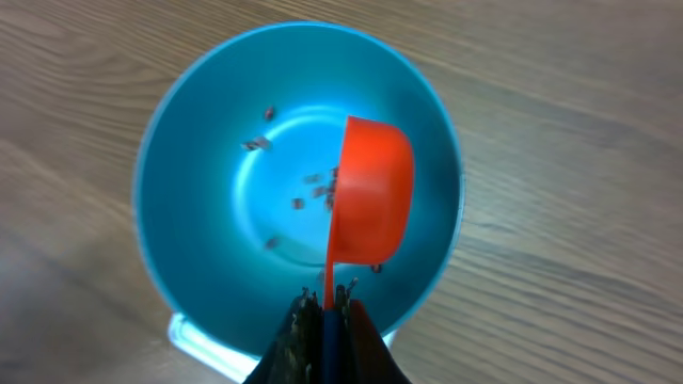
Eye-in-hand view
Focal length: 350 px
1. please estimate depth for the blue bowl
227 mm
